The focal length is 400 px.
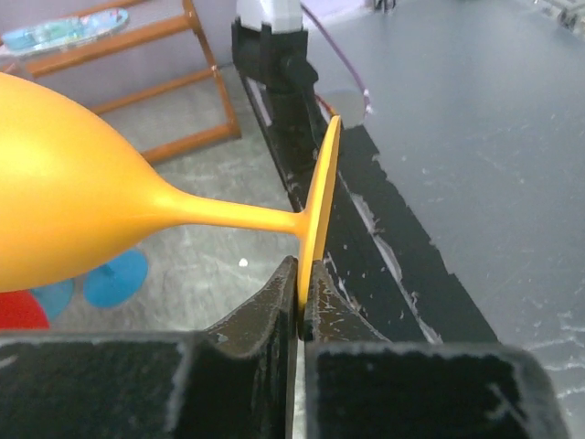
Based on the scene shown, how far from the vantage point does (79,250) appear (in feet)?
0.428

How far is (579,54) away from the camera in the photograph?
54.4 centimetres

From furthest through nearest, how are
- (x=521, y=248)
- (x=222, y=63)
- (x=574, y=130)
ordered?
1. (x=222, y=63)
2. (x=574, y=130)
3. (x=521, y=248)

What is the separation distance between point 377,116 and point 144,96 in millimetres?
397

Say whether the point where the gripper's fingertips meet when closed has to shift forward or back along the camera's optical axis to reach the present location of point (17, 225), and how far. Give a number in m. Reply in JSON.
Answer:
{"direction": "back", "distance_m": 0.030}

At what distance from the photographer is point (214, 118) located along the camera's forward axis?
62.0cm

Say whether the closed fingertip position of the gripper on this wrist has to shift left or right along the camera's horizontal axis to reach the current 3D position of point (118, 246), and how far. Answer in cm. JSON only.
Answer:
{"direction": "left", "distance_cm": 6.4}

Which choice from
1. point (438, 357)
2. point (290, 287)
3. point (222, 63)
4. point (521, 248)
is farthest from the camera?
point (222, 63)

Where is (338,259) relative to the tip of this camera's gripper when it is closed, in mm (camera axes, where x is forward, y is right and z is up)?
(264, 43, -23)

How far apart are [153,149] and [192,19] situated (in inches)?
7.16

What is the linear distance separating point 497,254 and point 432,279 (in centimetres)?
7.1

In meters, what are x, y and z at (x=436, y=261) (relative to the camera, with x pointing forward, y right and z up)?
(0.383, 0.144, -0.041)

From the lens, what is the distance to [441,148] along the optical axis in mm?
479

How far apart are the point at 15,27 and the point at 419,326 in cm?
70.4

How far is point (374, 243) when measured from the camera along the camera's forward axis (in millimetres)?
414

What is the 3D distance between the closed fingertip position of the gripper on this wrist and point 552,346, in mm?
282

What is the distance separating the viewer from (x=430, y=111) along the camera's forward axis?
52.8 cm

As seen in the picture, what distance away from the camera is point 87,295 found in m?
0.455

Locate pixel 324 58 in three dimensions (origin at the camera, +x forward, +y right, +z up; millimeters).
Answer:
(664, 56, 272)

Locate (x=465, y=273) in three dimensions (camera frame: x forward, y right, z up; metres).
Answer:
(0.369, 0.168, -0.053)

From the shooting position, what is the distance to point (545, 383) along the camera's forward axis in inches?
1.22

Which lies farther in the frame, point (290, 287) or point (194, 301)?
point (194, 301)

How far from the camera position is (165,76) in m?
0.730

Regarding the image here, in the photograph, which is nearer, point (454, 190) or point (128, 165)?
point (128, 165)

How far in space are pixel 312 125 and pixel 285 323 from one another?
1.503 ft

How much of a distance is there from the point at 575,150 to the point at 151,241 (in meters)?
0.514

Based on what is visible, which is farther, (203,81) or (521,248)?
(203,81)
